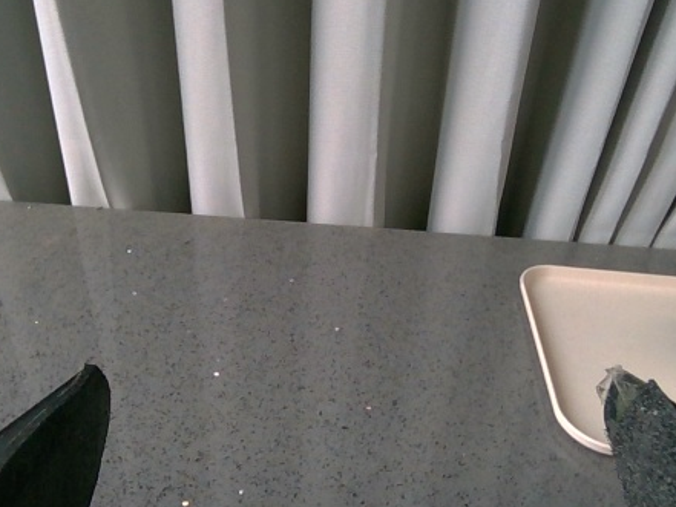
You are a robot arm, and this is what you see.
Distance of the spot at pixel [475, 187] from the lens, in millimetres? Roughly is fine. -> approx. 636 millimetres
Distance of the spot at pixel [387, 394] from the lens, in millimetres? Roughly is fine. -> approx. 443 millimetres
Distance of the spot at pixel [549, 104] from the lens, in millimetres? Roughly is fine. -> approx. 611 millimetres
Distance of the spot at pixel [85, 296] from the lens, in millimetres? Roughly is fine. -> approx. 528 millimetres
Distance of the spot at pixel [612, 343] from the lens, in millimetres? Roughly is fine. -> approx. 513 millimetres
Distance of the spot at pixel [607, 141] from the lens, in millimetres? Roughly is fine. -> approx. 610 millimetres
Compute the depth of the spot at pixel [310, 377] in camera coordinates. In millimetres, please. Roughly is fine. -> approx. 454 millimetres
Now find how far the spot at pixel [607, 141] is from the spot at pixel [85, 296]. In millimetres, please. Roughly is fine. -> approx. 514 millimetres
